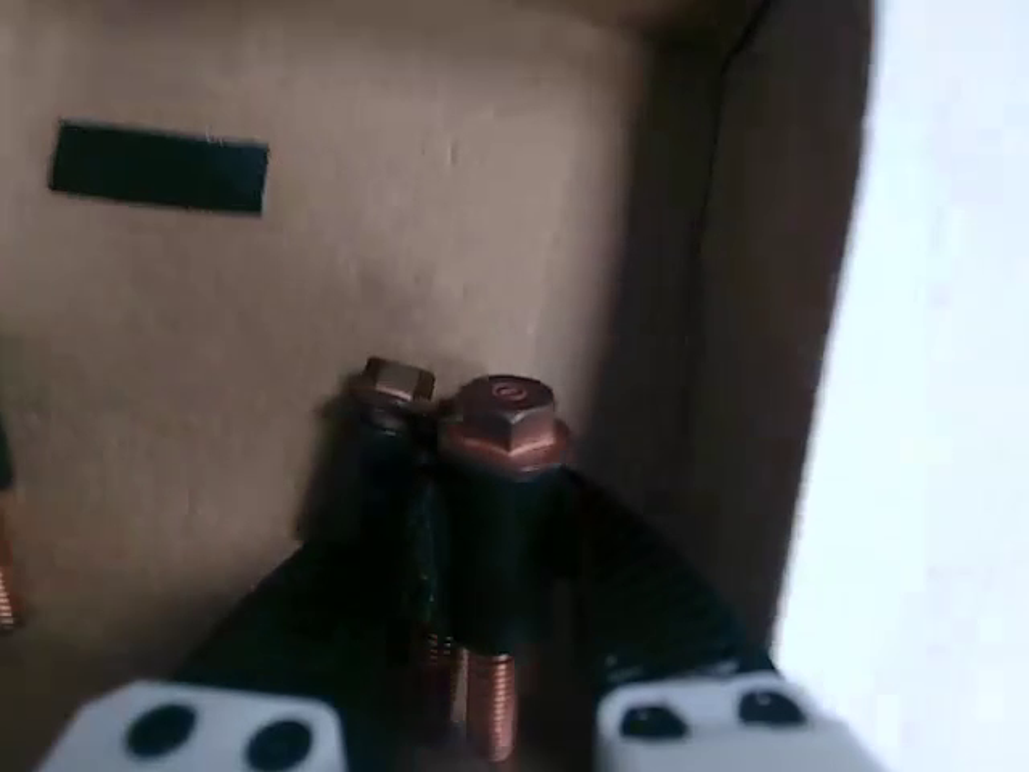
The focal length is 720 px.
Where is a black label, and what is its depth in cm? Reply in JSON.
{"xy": [158, 166], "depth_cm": 17.2}
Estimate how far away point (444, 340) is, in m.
0.170
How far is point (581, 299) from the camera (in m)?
0.173
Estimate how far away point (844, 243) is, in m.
0.114
